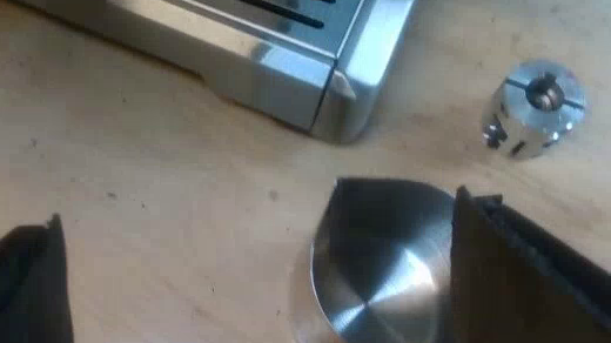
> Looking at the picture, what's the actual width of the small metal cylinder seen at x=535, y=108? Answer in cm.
About 5.3 centimeters
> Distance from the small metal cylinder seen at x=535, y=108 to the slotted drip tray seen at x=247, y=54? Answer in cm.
About 14.7 centimeters
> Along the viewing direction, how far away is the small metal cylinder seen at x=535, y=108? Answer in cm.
About 36.3 centimeters
